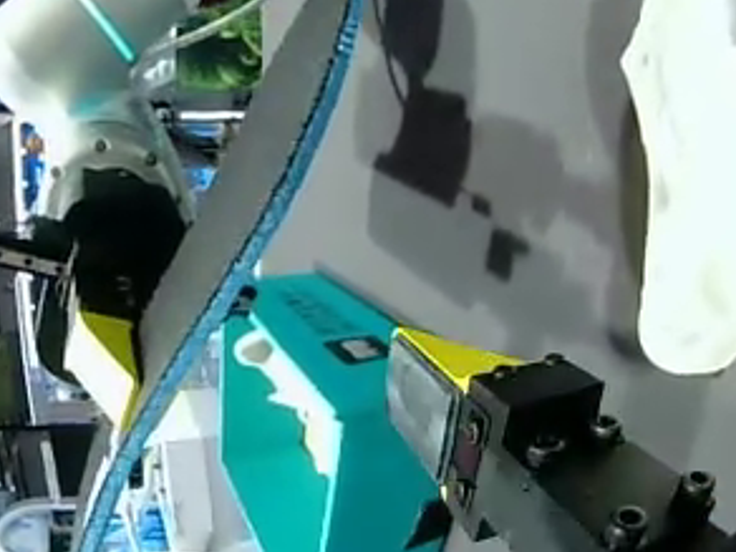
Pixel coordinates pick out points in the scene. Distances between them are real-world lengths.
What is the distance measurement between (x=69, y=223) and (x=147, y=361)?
113 millimetres

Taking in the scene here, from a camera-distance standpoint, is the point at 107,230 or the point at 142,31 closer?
the point at 107,230

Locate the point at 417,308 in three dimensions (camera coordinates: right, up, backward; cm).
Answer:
(5.1, -3.4, -55.0)

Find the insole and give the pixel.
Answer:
(278, 175)

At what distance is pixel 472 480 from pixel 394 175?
495 millimetres

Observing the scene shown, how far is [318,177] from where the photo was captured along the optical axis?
732 mm

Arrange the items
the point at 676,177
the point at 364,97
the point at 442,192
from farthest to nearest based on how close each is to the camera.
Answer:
the point at 364,97, the point at 442,192, the point at 676,177

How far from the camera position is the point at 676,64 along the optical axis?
18.3cm

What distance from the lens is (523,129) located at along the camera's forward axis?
1.272ft

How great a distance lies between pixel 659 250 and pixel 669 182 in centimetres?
2.8

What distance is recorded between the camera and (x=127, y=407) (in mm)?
140

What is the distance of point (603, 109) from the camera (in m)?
0.32

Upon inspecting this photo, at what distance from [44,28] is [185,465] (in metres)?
5.50

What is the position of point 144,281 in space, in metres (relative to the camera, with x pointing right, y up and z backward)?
(-0.102, -0.005, -0.234)

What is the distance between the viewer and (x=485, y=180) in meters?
0.44

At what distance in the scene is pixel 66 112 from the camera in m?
0.32

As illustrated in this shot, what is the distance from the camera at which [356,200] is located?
0.64 m

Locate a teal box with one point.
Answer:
(328,477)

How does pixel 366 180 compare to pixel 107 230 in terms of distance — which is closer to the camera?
pixel 107 230
